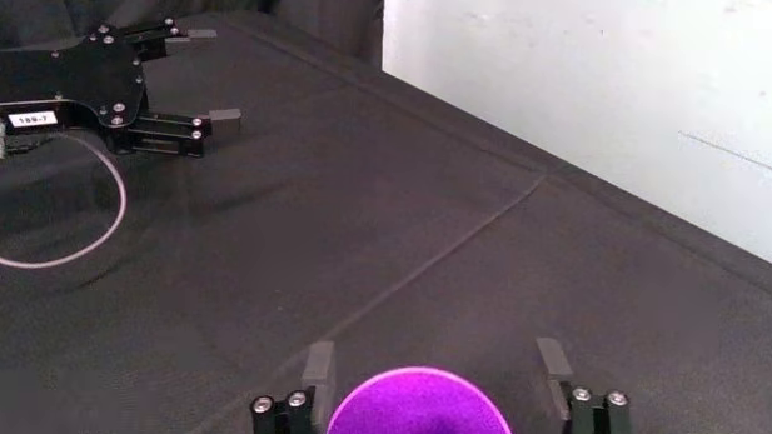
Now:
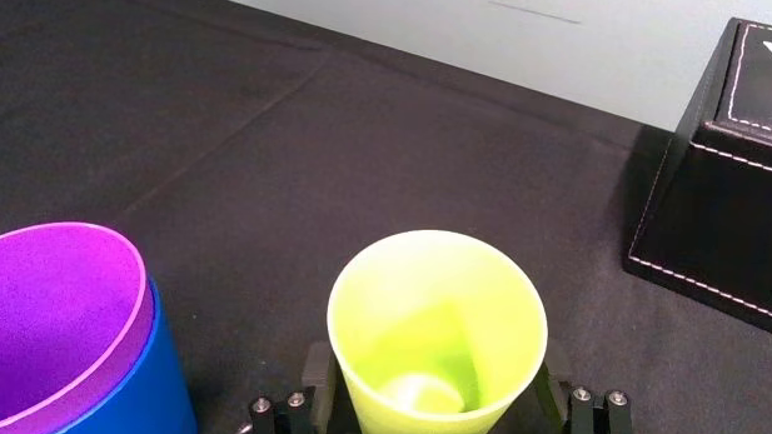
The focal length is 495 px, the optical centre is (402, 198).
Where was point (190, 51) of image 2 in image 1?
[418, 149]
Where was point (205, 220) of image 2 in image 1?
[445, 326]
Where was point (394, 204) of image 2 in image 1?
[619, 351]
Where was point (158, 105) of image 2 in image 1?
[395, 199]
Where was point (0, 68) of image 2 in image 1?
[268, 139]
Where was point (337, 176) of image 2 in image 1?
[561, 308]
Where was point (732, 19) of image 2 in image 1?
out of view
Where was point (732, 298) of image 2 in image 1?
out of view
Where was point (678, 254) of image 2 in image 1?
out of view
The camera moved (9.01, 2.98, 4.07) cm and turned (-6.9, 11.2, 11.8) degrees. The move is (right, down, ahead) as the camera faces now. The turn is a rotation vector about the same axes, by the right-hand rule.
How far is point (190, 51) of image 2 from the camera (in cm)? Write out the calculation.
Same point in image 1: (418, 149)
Lens distortion: small
With the camera's turn undone = (418, 149) rotated by (6.9, -11.2, -11.8) degrees = (303, 95)
Shift in x = 303 - 190 = 113 px
Pixels from centre = 303 - 402 = -99 px
Depth = (focal length * move right - pixels from centre * move ahead) / shift = (495 * 9.01 - (-99) * 4.07) / 113 = (4459.95 - (-402.93)) / 113 = 4862.88 / 113 = 43.0 cm
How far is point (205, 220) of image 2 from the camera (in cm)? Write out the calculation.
Same point in image 1: (445, 326)
Lens distortion: small
With the camera's turn undone = (445, 326) rotated by (6.9, -11.2, -11.8) degrees = (367, 263)
Shift in x = 367 - 205 = 162 px
Pixels from centre = 367 - 402 = -35 px
Depth = (focal length * move right - pixels from centre * move ahead) / shift = (495 * 9.01 - (-35) * 4.07) / 162 = (4459.95 - (-142.45)) / 162 = 4602.4 / 162 = 28.4 cm
